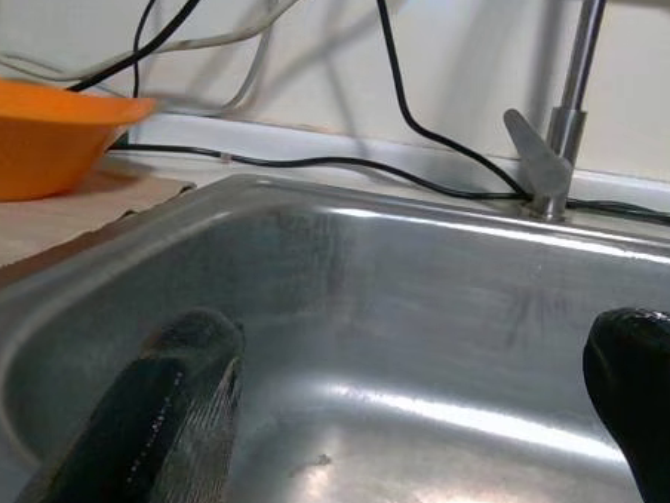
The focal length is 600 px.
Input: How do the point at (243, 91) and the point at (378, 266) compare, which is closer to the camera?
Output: the point at (378, 266)
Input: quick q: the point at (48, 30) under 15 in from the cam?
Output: nope
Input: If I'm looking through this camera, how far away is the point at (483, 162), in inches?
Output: approximately 20.3 in
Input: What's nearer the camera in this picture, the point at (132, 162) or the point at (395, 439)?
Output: the point at (395, 439)
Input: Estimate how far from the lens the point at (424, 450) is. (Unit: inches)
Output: approximately 18.2 in
